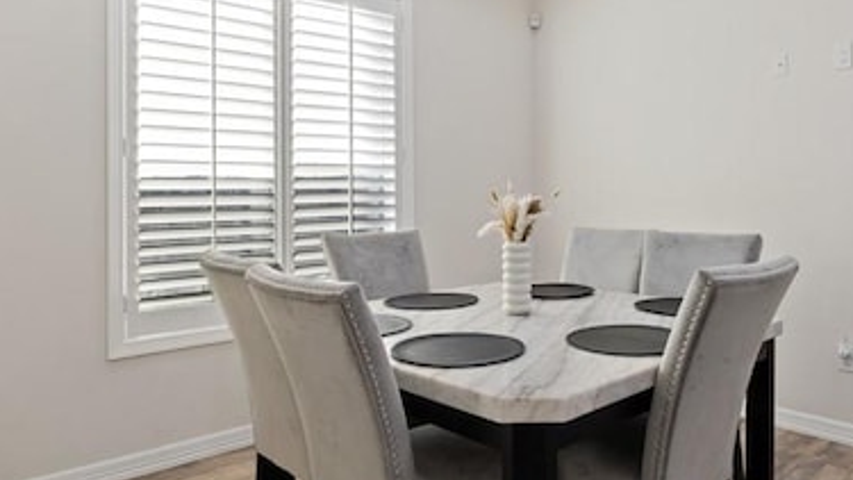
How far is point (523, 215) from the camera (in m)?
2.17
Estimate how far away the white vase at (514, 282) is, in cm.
221.5
